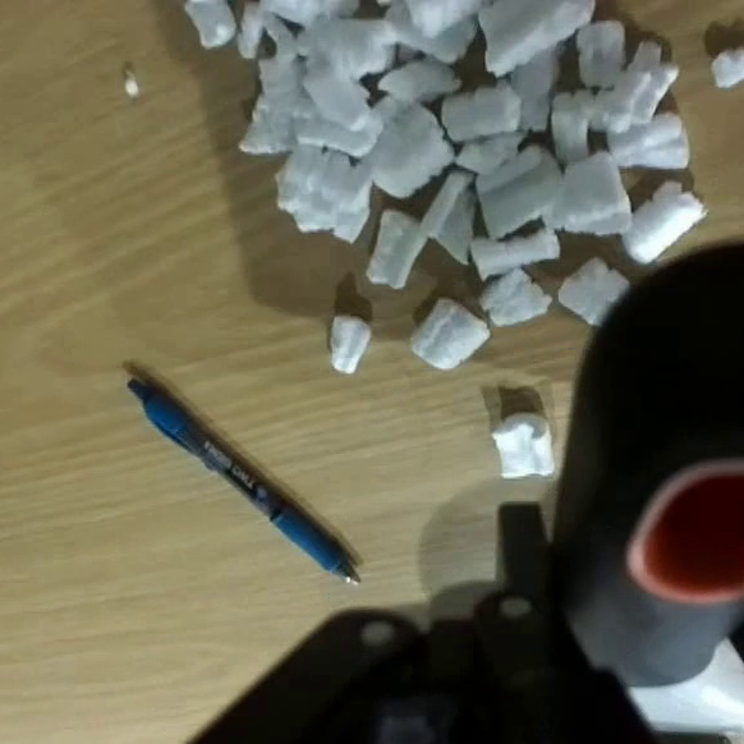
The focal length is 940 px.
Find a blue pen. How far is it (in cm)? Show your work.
Pixel: (243, 481)
Edges: (128, 382), (359, 581)
Span in the image = √((359 - 128)² + (581 - 382)²) = 305 px
Physical span ≈ 14.3 cm
Distance from the camera = focal length · physical span / span in the image = 940 · 14.3 / 305 = 44.1 cm
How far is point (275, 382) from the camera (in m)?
0.407
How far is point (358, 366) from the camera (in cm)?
39.4
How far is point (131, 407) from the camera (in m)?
0.430
